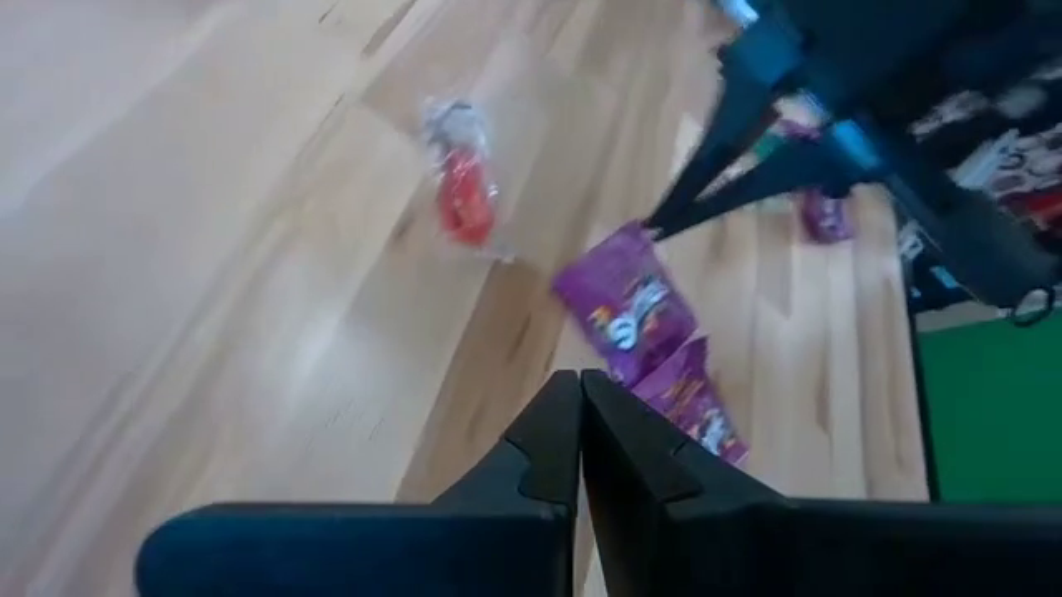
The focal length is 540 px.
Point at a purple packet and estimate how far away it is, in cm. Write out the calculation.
Location: (614, 287)
Edge pixels: (591, 249), (666, 359)
Size in pixels = √((666 − 591)² + (359 − 249)²) = 133 px
True size ≈ 6.8 cm
Depth = focal length × true size / size in pixels = 540 × 6.8 / 133 = 27.6 cm
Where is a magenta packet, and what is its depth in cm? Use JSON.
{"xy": [676, 388], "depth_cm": 26.6}
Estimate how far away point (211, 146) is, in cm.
18.1
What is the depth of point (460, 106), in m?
0.253
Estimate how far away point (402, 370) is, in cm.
19.6
